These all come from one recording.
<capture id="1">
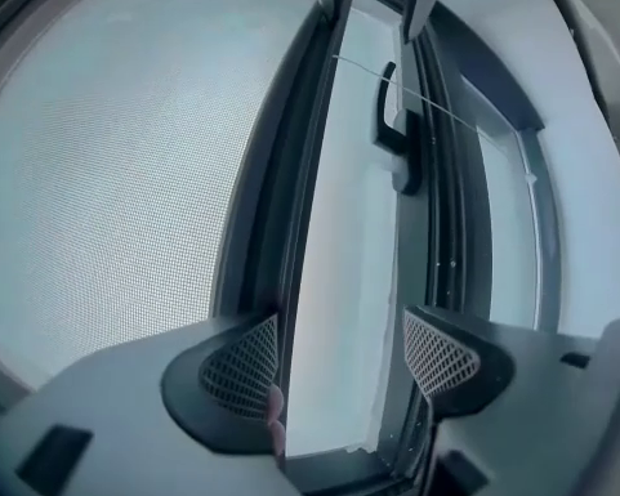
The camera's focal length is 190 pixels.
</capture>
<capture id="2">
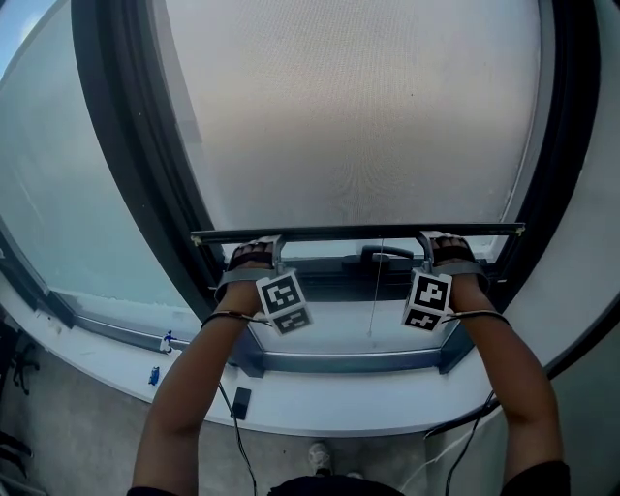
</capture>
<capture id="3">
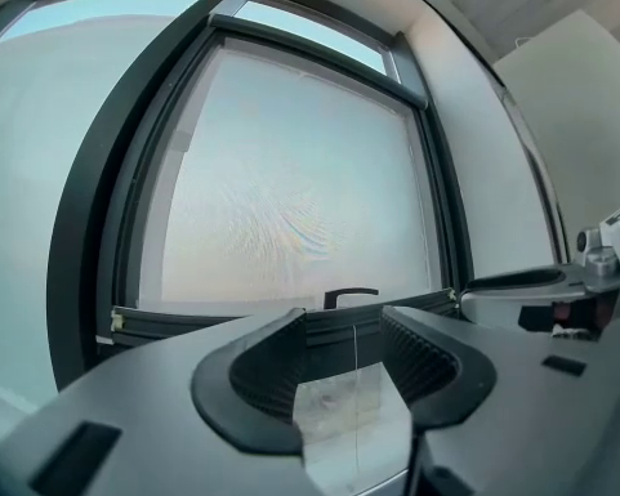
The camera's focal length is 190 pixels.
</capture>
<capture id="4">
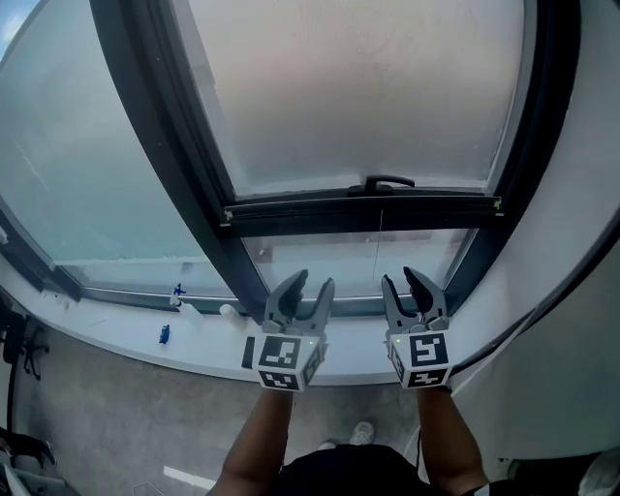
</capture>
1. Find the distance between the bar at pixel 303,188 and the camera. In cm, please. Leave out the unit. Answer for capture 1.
10.9
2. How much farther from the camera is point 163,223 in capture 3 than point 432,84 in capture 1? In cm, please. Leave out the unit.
17.8
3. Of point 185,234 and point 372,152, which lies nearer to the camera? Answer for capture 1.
point 185,234
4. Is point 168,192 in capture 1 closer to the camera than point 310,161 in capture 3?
Yes.
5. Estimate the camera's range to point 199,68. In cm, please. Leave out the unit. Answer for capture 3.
35.3
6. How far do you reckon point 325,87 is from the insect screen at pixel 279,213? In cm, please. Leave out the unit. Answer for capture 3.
49.4
